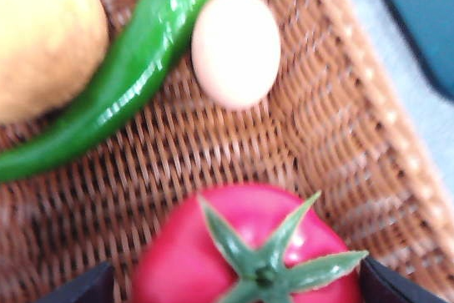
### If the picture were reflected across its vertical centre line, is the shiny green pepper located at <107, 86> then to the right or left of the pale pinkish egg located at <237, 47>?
right

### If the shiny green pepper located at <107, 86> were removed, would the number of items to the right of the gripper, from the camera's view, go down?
no

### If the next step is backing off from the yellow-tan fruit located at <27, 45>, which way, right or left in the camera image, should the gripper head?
right

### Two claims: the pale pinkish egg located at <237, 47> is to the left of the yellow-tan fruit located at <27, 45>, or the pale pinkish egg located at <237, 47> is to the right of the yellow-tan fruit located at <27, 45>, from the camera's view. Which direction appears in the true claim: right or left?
right

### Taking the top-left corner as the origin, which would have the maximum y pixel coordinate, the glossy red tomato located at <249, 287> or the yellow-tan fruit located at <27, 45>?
the glossy red tomato

